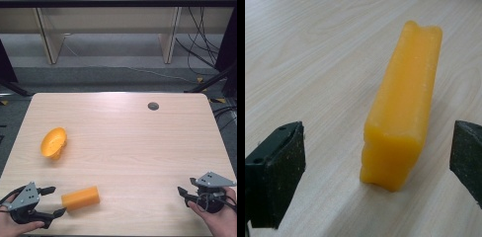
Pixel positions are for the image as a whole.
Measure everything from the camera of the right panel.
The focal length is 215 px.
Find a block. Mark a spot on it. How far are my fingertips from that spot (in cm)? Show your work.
Where the fingertips would meet: at (381, 130), depth ≈ 11.2 cm
Block: at (401, 114), depth ≈ 12.1 cm
Forward = object depth - fingertip depth = 12.1 - 11.2 = 0.9 cm
Right of the fingertips ≈ 1.2 cm
Down from the fingertips ≈ -0.9 cm
Distance = sqrt(forward^2 + right^2 + down^2) = sqrt(0.9^2 + 1.2^2 + (-0.9)^2) = 1.7 cm
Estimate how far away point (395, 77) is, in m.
0.140
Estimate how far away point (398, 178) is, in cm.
13.5
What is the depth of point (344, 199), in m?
0.146
